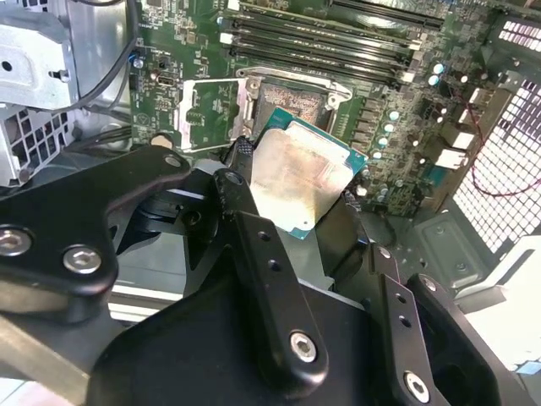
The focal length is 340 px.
Query: Which one is more in the foreground, the spot at pixel (378, 32) or the spot at pixel (438, 365)?
Result: The spot at pixel (438, 365) is closer to the camera.
Query: how far is it the spot at pixel (438, 365) to the spot at pixel (378, 32)
Result: ~9.8 in
Query: Length of the straight line joining the spot at pixel (530, 236) and the spot at pixel (453, 348)?
Result: Close to 6.4 in.
Query: what is distance of the spot at pixel (256, 86) to the camera
Result: Maybe 11.2 in.
